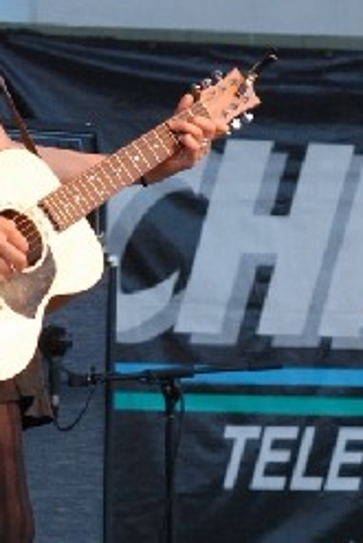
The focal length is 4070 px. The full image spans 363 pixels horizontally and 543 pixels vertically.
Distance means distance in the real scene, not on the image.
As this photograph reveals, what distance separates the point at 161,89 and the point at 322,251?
73 centimetres

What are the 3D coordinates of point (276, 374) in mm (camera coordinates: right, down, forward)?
(291, 318, 12550)

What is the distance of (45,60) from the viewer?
40.3 ft

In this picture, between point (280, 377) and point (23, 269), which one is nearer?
point (23, 269)

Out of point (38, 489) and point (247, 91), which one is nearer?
point (247, 91)

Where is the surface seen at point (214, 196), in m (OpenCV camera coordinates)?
(0.10, -0.23, 12.58)

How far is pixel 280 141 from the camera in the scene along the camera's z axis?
12.7 m

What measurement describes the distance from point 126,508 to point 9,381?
6173mm

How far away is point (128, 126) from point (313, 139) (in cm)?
63

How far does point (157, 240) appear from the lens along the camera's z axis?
491 inches

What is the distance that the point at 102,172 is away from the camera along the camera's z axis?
6.66 m

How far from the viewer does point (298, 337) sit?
41.3ft

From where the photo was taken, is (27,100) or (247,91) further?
(27,100)

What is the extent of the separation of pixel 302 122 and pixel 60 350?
2.21m

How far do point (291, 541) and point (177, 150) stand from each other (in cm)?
576

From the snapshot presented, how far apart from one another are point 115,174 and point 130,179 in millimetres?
29

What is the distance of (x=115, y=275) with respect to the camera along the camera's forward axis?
1115 centimetres

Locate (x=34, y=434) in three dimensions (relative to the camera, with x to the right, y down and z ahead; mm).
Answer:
(-397, 438, 10959)

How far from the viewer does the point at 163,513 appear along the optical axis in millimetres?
12410

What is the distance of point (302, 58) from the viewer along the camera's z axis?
12734mm

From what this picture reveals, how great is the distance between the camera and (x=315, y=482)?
12478 millimetres
